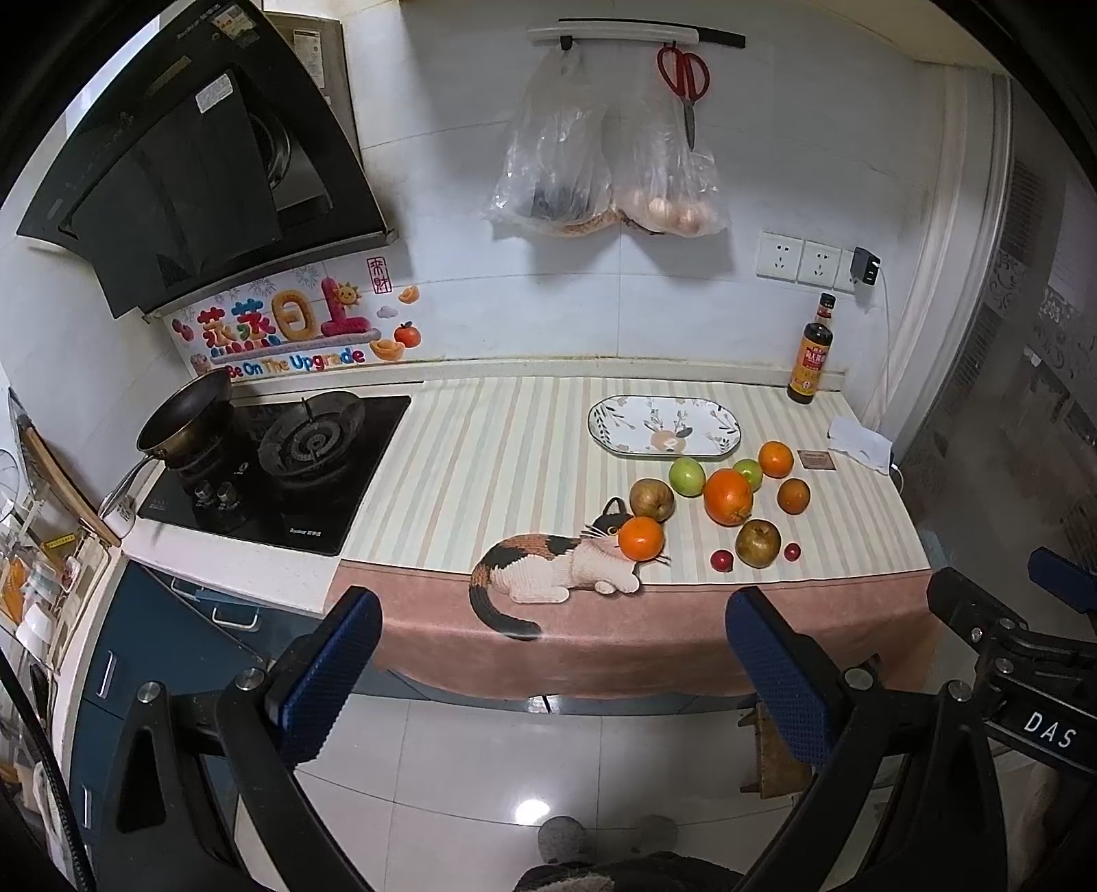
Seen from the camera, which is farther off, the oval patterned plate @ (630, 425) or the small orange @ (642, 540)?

The oval patterned plate.

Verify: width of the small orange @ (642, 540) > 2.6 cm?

Yes.

